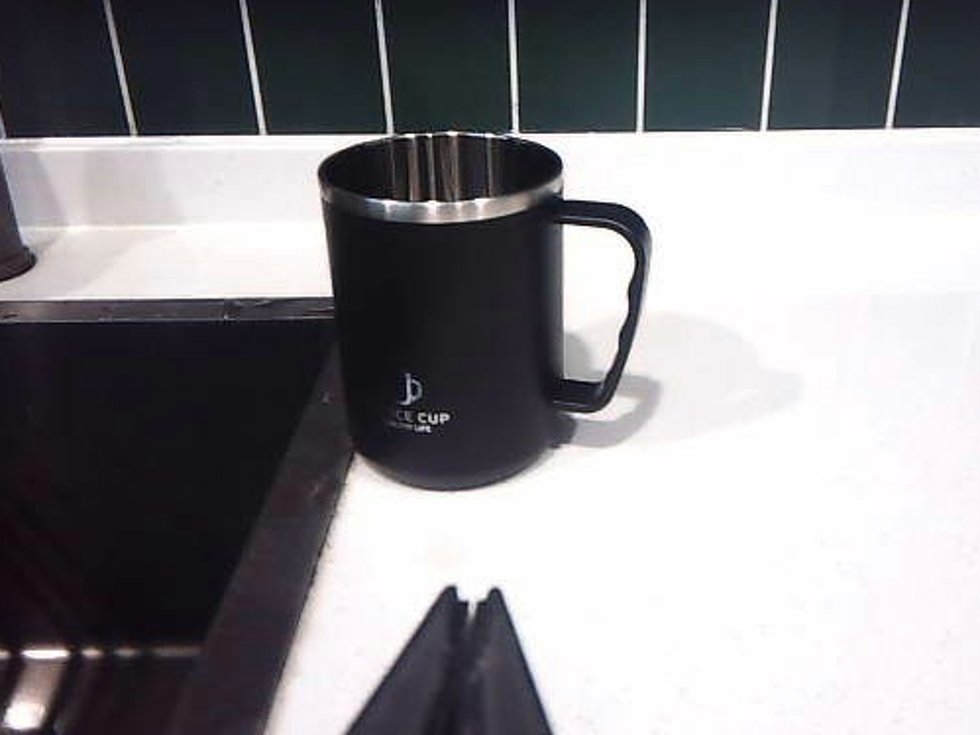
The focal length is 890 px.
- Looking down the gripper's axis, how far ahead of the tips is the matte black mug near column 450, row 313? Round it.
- Around 18 cm to go.
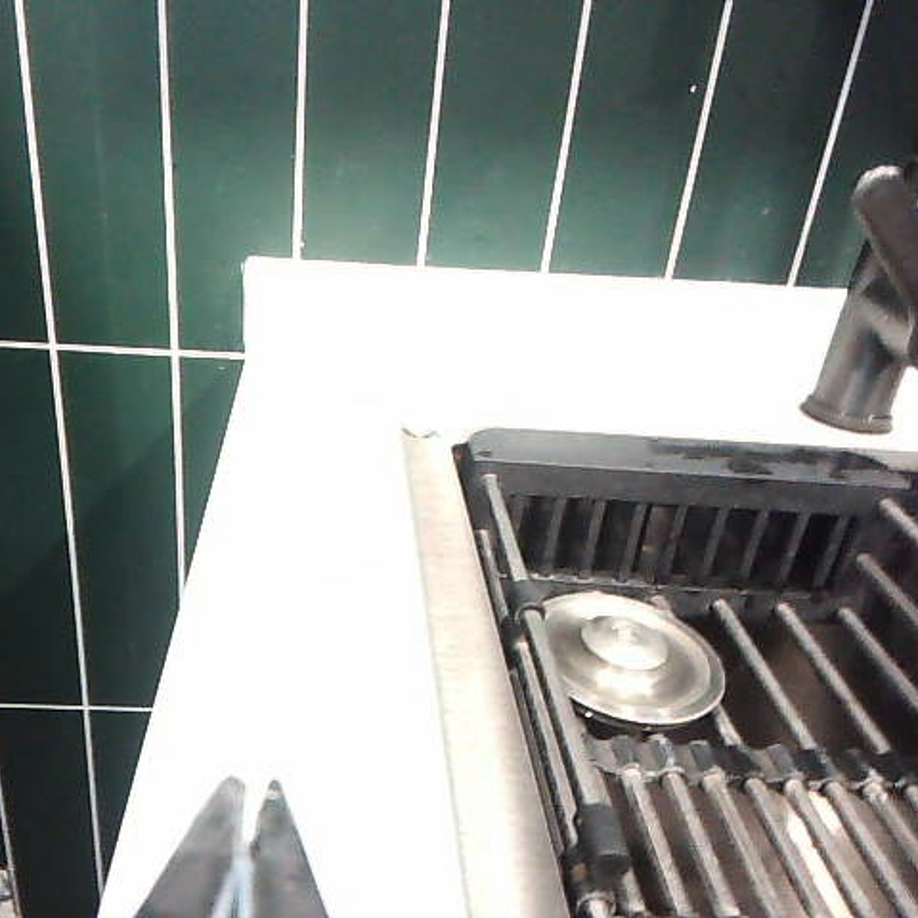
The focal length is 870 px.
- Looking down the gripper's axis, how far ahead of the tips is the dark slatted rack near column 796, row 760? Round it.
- Around 19 cm to go.
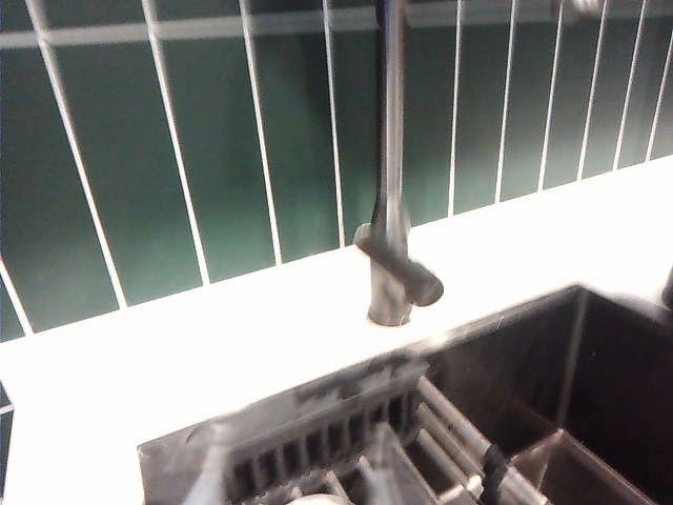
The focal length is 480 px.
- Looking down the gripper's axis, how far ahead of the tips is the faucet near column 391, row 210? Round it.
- Around 35 cm to go.
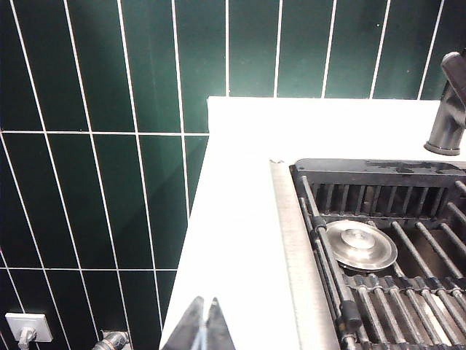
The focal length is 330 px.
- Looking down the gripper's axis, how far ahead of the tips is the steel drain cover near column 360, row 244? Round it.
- Around 23 cm to go.
